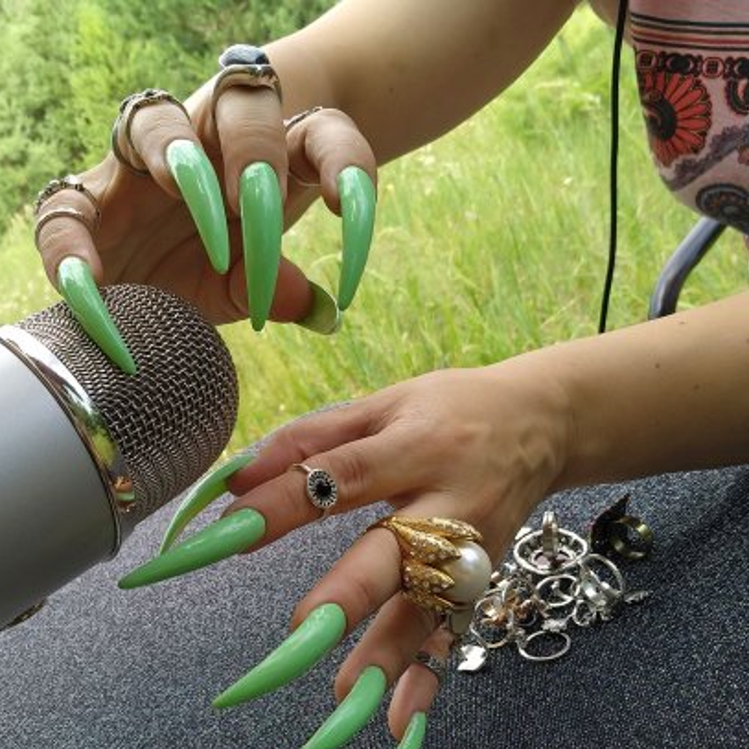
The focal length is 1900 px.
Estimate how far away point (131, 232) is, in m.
0.633
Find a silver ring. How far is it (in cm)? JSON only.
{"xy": [126, 120], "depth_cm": 57.5}
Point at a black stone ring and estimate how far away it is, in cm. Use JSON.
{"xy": [243, 72], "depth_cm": 56.1}
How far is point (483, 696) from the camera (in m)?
0.637
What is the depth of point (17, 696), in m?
0.747
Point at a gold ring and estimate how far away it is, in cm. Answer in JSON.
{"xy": [440, 562], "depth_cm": 51.1}
